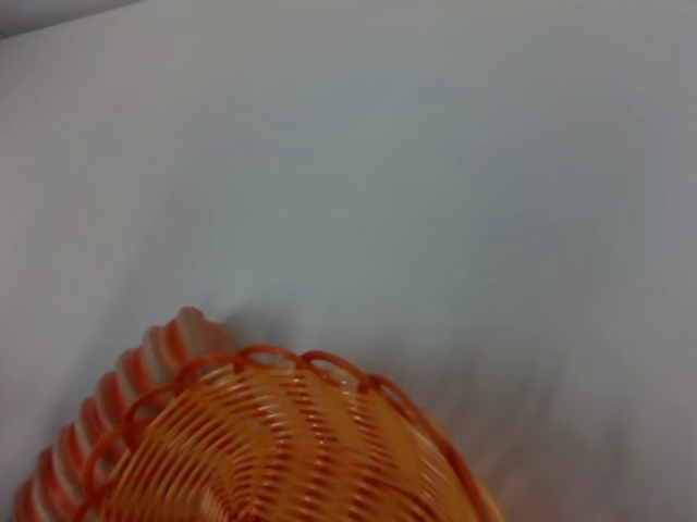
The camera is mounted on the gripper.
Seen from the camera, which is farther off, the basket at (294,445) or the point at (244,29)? point at (244,29)
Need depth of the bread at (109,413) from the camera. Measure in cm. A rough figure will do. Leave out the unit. 30
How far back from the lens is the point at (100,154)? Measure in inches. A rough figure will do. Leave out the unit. 20
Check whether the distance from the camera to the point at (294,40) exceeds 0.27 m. yes
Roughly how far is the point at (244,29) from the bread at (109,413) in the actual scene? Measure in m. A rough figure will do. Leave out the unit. 0.28
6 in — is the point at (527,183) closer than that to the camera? no
